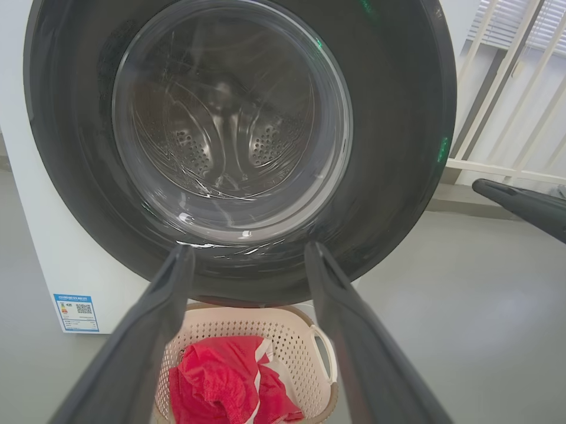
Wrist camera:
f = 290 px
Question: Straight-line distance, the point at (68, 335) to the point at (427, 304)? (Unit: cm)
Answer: Roughly 91.6 cm in a straight line.

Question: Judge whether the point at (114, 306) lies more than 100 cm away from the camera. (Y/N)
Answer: N

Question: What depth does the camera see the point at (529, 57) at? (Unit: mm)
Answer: Roughly 1352 mm from the viewpoint.

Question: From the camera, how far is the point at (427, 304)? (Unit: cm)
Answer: Roughly 86.7 cm.

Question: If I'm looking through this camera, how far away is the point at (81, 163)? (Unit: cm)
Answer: It's 33.4 cm away.

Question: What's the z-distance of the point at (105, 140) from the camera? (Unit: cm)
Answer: It's roughly 34.4 cm from the lens.

